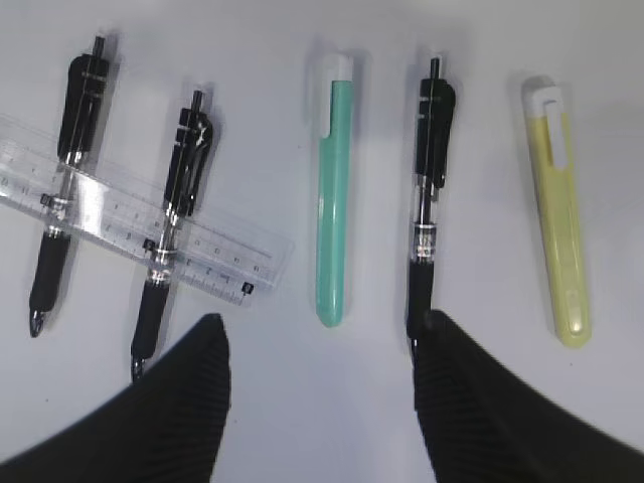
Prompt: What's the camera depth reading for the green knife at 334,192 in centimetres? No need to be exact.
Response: around 23cm

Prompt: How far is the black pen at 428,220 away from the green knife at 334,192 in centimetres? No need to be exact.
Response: around 5cm

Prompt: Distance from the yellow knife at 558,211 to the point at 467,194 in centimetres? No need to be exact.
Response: around 4cm

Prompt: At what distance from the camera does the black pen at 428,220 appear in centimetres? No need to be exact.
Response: around 23cm

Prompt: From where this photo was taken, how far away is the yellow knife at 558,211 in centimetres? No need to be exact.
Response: around 23cm

